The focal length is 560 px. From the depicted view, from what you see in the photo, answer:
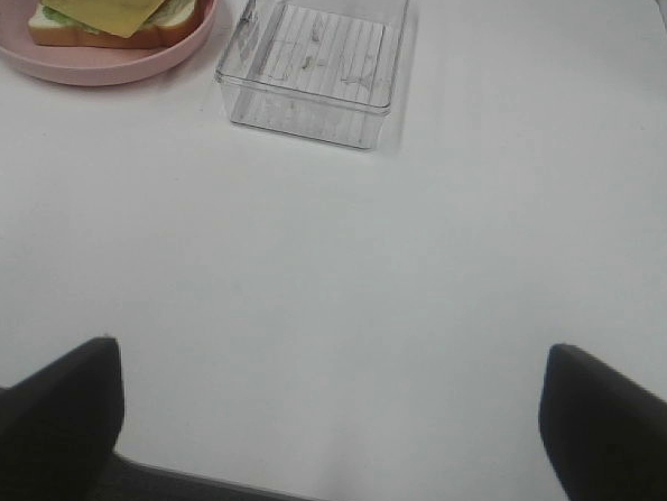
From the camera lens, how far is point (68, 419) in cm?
9.7

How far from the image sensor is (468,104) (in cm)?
48.4

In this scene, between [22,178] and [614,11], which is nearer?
[22,178]

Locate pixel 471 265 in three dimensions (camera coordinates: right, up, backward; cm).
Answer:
(9.7, -1.0, -39.4)

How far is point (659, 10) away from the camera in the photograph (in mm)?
594

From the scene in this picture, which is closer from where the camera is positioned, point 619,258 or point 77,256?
point 77,256

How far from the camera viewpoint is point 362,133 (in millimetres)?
432

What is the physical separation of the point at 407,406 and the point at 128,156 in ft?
0.872

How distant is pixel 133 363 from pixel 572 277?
296mm

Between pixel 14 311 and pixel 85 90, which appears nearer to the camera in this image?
pixel 14 311

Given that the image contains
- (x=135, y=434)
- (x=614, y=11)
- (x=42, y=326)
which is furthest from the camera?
(x=614, y=11)

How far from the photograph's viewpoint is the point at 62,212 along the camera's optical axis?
38.3 cm

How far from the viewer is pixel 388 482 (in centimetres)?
31.2

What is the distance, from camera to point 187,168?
0.414 meters

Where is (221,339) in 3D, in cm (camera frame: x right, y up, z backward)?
(-6.9, -5.4, -34.6)

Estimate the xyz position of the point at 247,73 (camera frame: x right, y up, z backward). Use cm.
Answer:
(-7.4, 15.1, -47.7)

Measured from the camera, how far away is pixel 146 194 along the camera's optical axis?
39.8cm

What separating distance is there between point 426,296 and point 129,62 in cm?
28.6

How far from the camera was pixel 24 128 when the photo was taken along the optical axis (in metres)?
0.419

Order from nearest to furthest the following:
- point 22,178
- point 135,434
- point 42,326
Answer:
point 135,434
point 42,326
point 22,178

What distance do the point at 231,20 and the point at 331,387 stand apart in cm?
35.5

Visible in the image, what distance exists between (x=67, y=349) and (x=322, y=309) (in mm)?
152

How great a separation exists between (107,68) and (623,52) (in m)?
0.475
